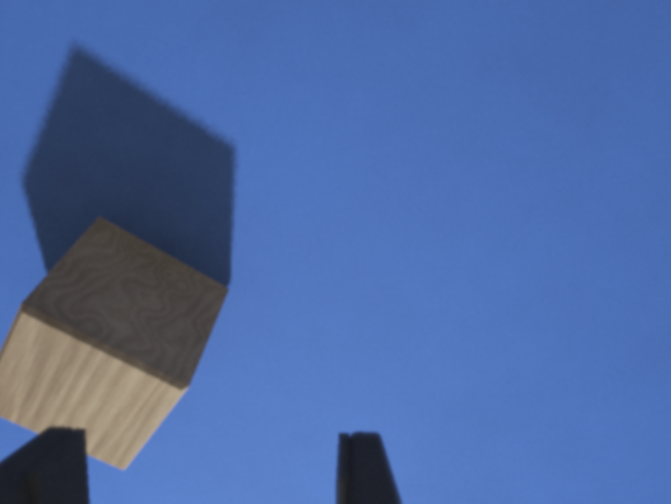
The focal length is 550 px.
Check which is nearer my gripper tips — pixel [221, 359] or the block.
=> the block
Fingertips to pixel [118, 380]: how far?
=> 0.056 meters
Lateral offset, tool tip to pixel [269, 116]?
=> 0.002 meters right
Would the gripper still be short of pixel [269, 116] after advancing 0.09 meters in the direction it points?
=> no
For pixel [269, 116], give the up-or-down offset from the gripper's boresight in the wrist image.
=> 0.069 meters up
